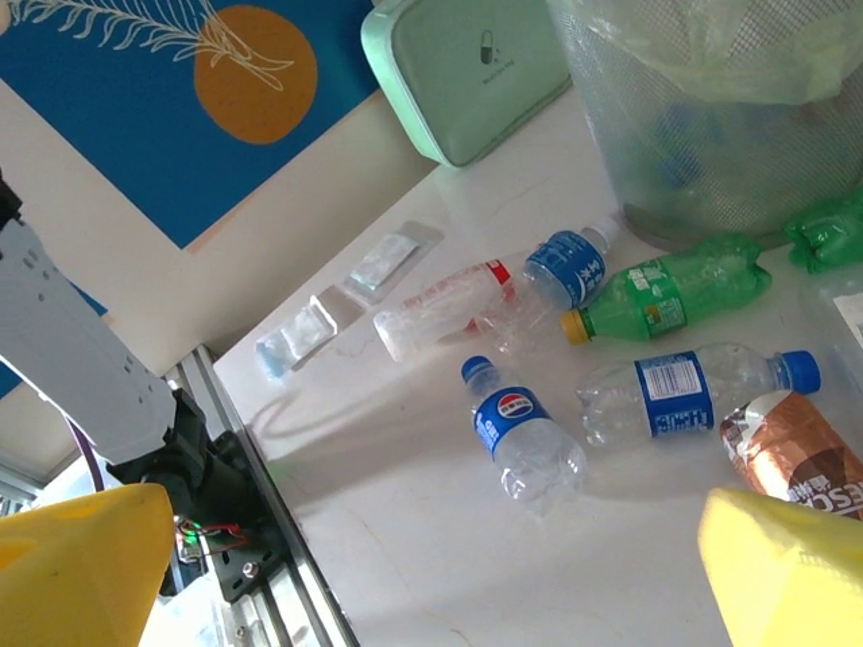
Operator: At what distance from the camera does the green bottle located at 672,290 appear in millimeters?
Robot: 409 mm
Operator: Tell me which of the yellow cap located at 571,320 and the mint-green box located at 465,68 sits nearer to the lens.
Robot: The yellow cap
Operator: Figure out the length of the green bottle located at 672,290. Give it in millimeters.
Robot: 152 mm
